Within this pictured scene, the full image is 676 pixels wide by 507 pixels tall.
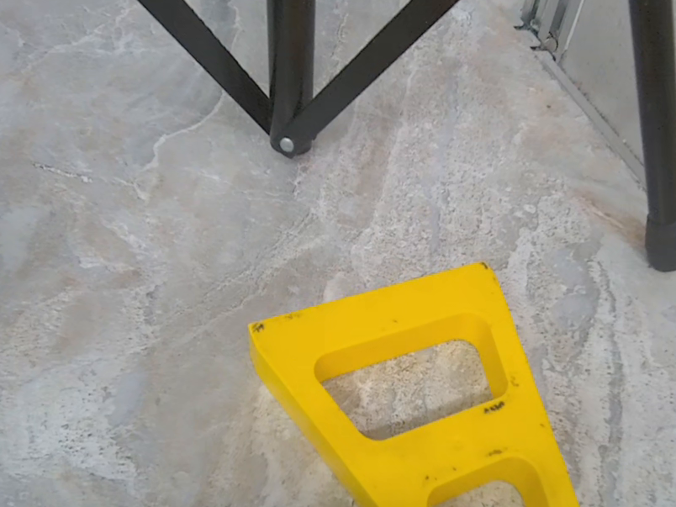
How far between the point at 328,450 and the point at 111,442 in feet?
0.231

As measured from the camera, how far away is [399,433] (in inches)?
7.44

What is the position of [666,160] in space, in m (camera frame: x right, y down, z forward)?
(0.130, -0.033, 0.217)

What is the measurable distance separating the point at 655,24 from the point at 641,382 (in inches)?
4.77

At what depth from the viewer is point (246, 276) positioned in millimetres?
236

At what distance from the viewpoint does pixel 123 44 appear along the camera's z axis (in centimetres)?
35.3

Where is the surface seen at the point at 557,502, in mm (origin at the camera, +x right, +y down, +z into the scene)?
(66, 70, 158)

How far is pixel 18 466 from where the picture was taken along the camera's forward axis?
17.6 cm

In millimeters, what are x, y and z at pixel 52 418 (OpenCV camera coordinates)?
(-92, 51, 188)

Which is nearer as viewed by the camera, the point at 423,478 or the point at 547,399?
the point at 423,478

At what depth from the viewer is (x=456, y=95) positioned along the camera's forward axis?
1.135ft

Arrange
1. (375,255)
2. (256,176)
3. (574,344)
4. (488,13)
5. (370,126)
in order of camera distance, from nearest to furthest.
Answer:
1. (574,344)
2. (375,255)
3. (256,176)
4. (370,126)
5. (488,13)

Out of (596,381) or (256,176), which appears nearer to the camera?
(596,381)

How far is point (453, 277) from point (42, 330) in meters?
0.153

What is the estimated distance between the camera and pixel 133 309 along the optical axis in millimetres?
220

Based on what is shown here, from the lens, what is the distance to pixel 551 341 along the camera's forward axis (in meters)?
0.223

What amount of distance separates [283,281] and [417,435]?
9.0 cm

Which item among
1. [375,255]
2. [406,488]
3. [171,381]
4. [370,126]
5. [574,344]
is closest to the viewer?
[406,488]

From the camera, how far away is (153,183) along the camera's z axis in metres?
0.271

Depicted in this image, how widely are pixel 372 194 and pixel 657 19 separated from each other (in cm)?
13.3

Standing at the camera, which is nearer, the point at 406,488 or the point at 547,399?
the point at 406,488

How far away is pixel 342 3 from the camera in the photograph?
0.419 m

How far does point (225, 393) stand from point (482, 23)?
1.072 feet
